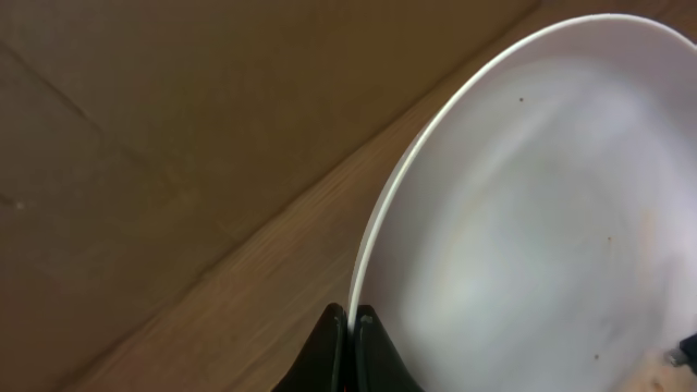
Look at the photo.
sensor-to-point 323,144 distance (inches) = 19.2
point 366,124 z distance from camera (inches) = 20.1
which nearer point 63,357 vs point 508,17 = point 63,357
